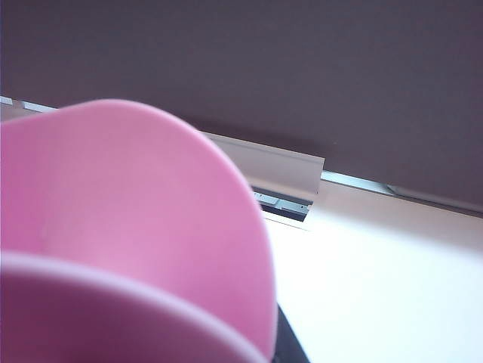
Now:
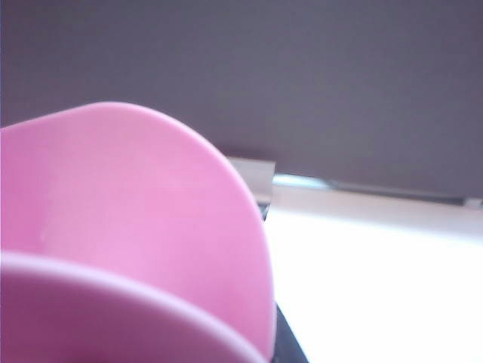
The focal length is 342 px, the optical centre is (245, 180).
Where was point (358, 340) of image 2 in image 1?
out of view
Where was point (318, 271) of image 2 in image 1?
[354, 288]
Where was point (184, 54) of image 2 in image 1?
[238, 34]
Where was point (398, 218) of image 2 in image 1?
[465, 238]
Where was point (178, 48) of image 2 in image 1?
[232, 26]
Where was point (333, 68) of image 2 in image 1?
[405, 54]
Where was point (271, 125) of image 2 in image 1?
[325, 117]
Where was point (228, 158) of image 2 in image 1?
[275, 148]
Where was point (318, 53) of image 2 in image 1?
[389, 36]
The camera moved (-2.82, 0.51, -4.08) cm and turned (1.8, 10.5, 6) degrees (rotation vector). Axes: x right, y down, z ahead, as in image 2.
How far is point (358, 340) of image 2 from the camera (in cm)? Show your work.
In image 1: out of view, so can't triangulate
Depth ≈ 30.6 cm
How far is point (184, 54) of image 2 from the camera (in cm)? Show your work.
In image 1: (238, 34)
Lens distortion: small
Corrected for the turn = (238, 34) rotated by (-1.8, -10.5, -6) degrees = (160, 48)
Shift in x = 160 − 184 = -24 px
Pixels from centre = 160 − 245 = -85 px
Depth = (focal length × move right − pixels from centre × move ahead) ÷ shift = (342 × (-2.82) − (-85) × (-4.08)) ÷ (-24) = (-964.44 − 346.8) ÷ (-24) = -1311.24 ÷ (-24) = 54.6 cm
